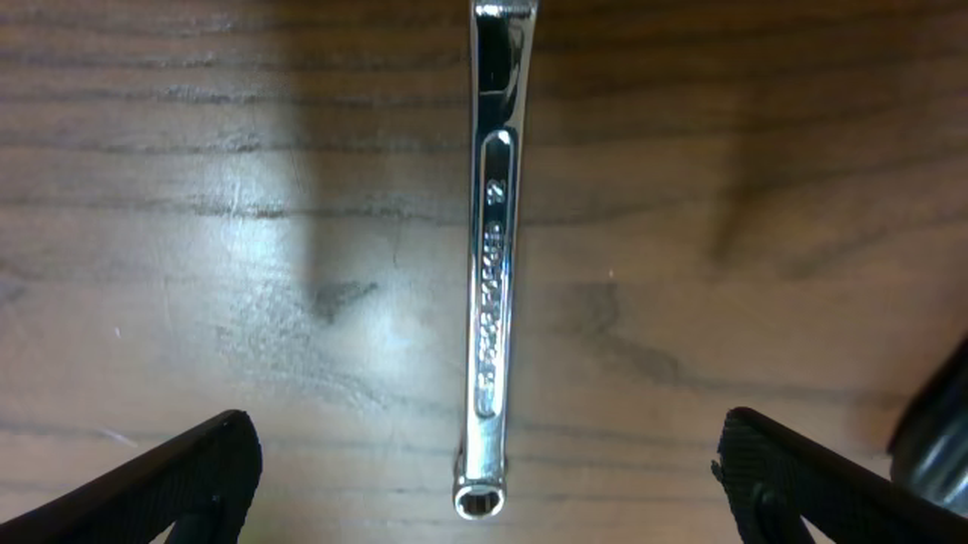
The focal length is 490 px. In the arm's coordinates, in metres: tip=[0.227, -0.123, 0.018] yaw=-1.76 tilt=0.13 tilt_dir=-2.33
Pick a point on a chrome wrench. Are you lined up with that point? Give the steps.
Chrome wrench: pixel (495, 129)
Spot straight below the gripper: (467, 358)
Gap right in the picture ~ 0.006 m
Gap up in the picture ~ 0.055 m
Picture right, in the arm's axes = (cos(yaw), sin(yaw)) = (cos(-1.76), sin(-1.76)) = (-0.188, -0.982)
Picture up, in the arm's axes = (-sin(yaw), cos(yaw)) = (0.982, -0.188)
Move = gap right * picture right + gap up * picture up = 0.006 * (-0.188, -0.982) + 0.055 * (0.982, -0.188) = (0.053, -0.016) m
New position = tip + move = (0.227, -0.123) + (0.053, -0.016) = (0.280, -0.139) m
Length of the move = sqrt(0.053**2 + (-0.016)**2) = 0.055 m
Lined up (within 0.02 m)? 0.055 >= 0.02, so no
